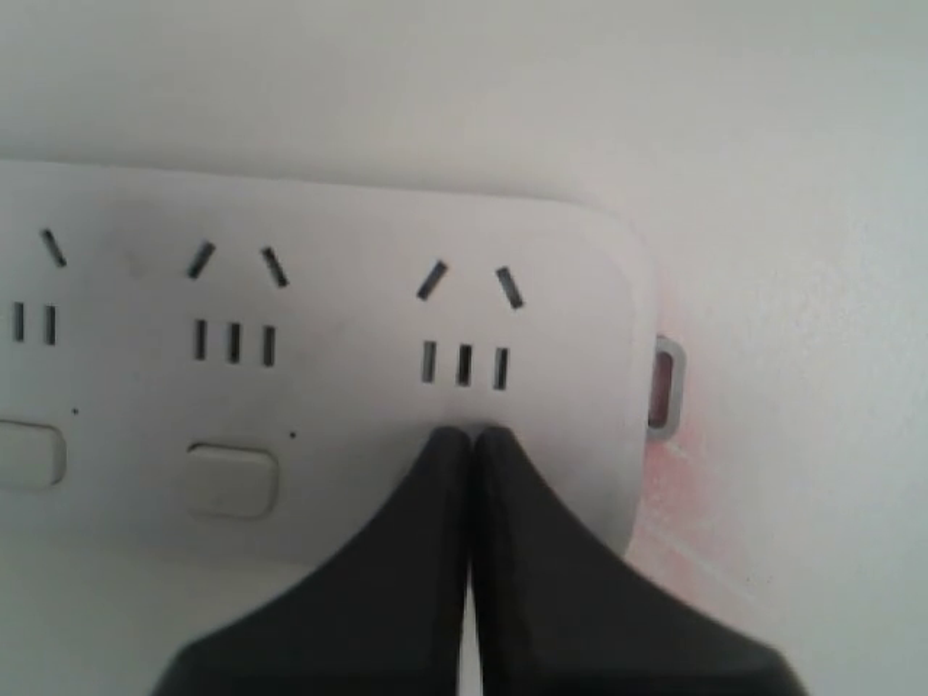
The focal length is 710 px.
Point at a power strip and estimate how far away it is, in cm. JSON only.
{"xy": [237, 354], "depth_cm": 13.2}
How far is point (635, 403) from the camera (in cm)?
12.5
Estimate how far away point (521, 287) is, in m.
0.125
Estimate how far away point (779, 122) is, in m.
0.134
